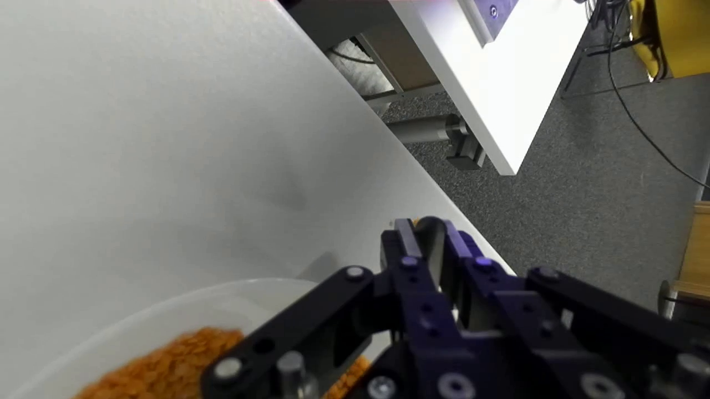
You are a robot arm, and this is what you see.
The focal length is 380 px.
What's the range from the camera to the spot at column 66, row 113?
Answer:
4.5in
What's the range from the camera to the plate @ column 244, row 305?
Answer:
5.9in
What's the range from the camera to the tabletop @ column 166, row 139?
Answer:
5.1in
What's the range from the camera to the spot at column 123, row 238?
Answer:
4.9in
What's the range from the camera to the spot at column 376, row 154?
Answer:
7.4in
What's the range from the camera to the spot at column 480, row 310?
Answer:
4.4in
